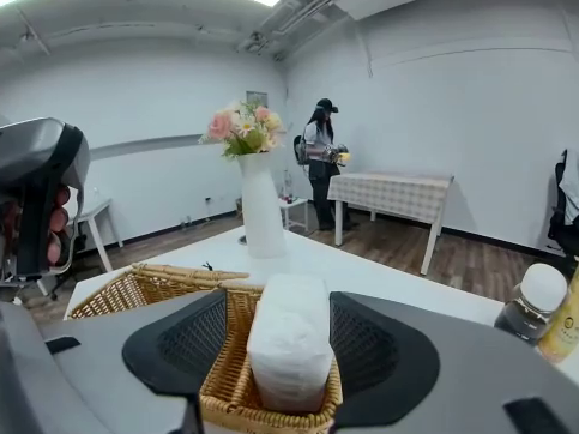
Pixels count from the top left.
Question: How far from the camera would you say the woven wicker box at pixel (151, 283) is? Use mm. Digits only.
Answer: 226

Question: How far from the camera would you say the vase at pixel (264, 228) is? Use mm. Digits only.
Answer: 387

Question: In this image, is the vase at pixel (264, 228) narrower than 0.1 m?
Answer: Yes

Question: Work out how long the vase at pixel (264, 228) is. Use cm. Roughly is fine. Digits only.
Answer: 23

